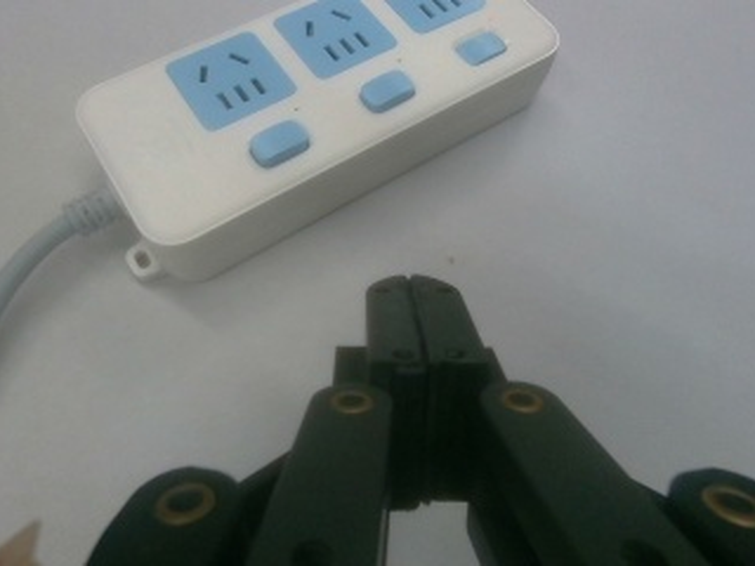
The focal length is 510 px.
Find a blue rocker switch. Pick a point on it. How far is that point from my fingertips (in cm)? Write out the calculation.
Where the fingertips would meet: pixel (402, 322), depth ≈ 11.2 cm
Blue rocker switch: pixel (281, 142), depth ≈ 16.0 cm
Ahead = object depth - fingertip depth = 16.0 - 11.2 = 4.8 cm
Right of the fingertips ≈ -3.4 cm
Down from the fingertips ≈ -5.3 cm
Straight-line distance = √(ahead² + right² + down²) = √(4.8² + (-3.4)² + (-5.3)²) = 7.9 cm
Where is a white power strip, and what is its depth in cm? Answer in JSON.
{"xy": [319, 123], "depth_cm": 16.8}
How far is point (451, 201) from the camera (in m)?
0.19
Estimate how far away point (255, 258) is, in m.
0.18
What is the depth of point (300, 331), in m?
0.17
